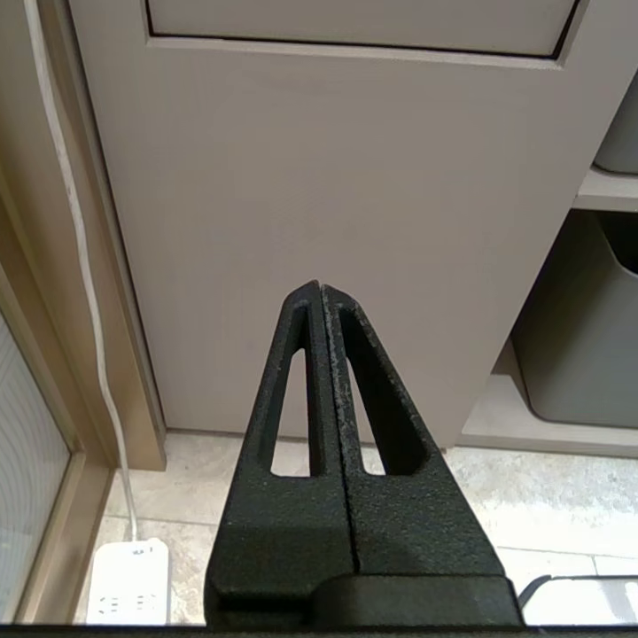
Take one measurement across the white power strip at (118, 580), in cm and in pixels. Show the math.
Real size ≈ 9.7 cm
Edges: (90, 580), (168, 582)
Apparent size = sqrt((168 - 90)^2 + (582 - 580)^2) = 78 px
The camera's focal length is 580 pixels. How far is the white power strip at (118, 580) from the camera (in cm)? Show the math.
Distance from the camera = focal length * real size / apparent size = 580 * 9.7 / 78 = 72.1 cm
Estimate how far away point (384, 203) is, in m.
0.522
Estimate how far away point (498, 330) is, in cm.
63.6
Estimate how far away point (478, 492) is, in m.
0.809
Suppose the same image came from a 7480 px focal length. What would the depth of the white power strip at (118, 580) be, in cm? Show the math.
Distance from the camera = focal length * real size / apparent size = 7480 * 9.7 / 78 = 930.2 cm
